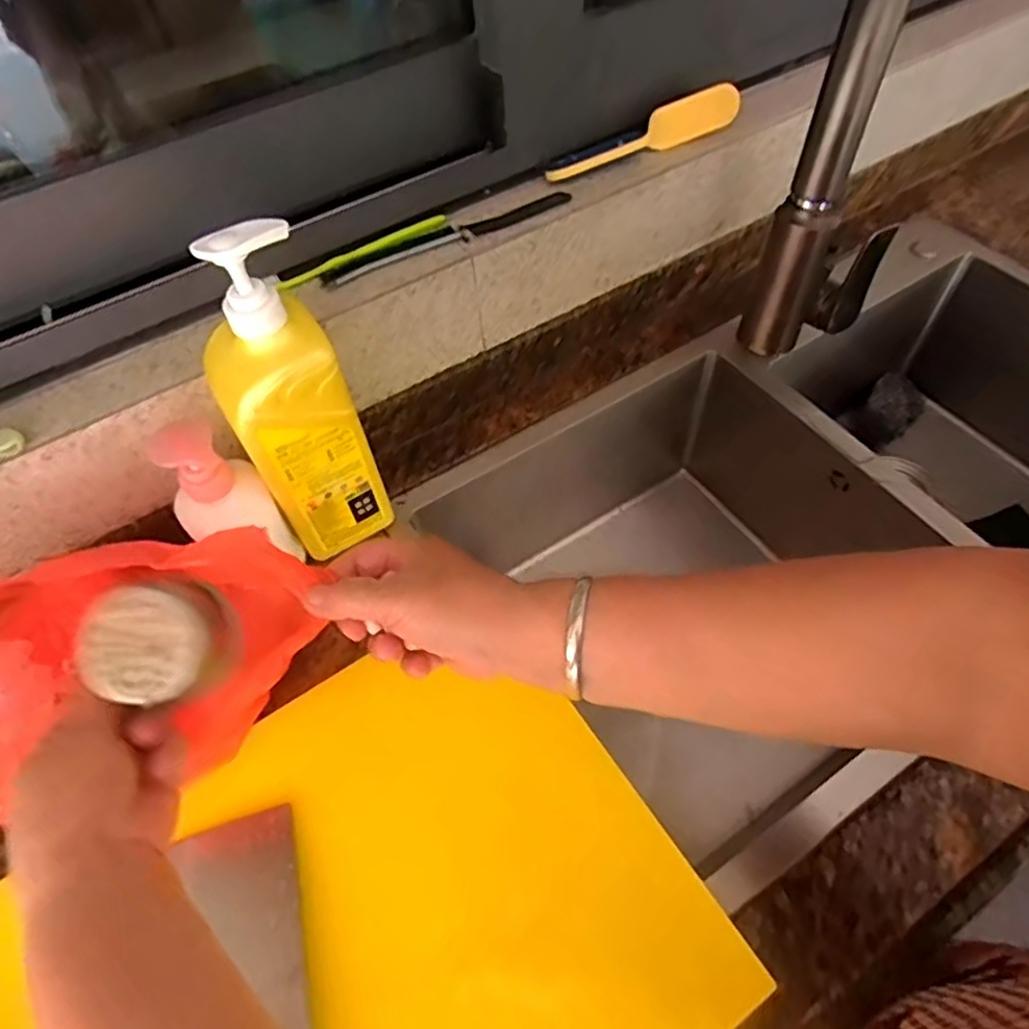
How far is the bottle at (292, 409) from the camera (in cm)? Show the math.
Opposite edges: (219, 229), (340, 551)
Physical size: about 26.6 cm
Size in the image = sqrt((340 - 219)^2 + (551 - 229)^2) = 344 px
Focal length: about 670 px
Distance from the camera = focal length * physical size / size in the image = 670 * 26.6 / 344 = 51.8 cm
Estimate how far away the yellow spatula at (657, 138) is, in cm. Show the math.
Opposite edges: (544, 176), (740, 97)
Physical size: about 20.0 cm
Size in the image = sqrt((740 - 544)^2 + (176 - 97)^2) = 211 px
Distance from the camera = focal length * physical size / size in the image = 670 * 20.0 / 211 = 63.5 cm
